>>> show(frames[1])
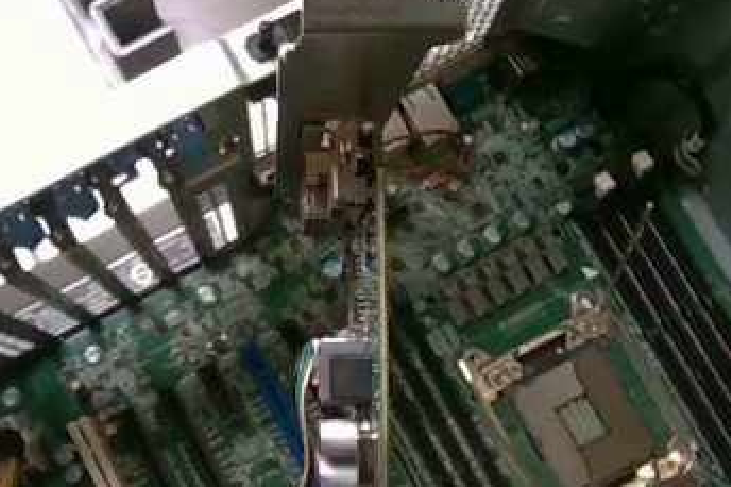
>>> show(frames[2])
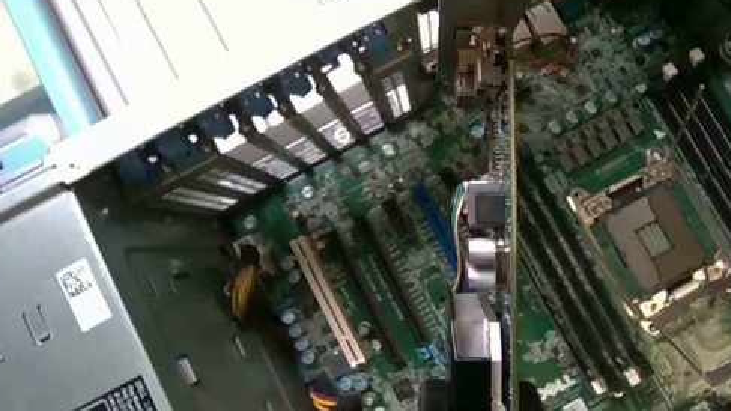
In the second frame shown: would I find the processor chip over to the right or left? right
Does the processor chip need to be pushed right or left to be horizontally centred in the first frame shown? left
